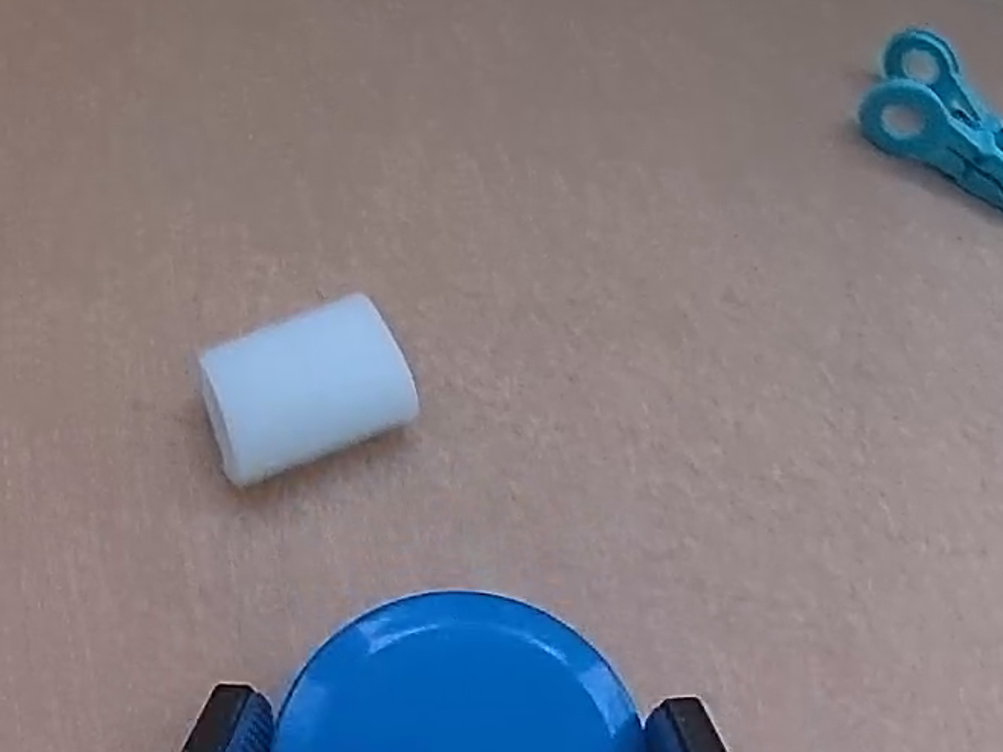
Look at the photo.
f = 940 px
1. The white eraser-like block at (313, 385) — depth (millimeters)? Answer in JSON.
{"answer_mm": 134}
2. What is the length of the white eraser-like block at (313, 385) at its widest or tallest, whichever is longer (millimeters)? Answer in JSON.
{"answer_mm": 30}
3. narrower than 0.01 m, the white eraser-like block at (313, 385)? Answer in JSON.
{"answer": false}
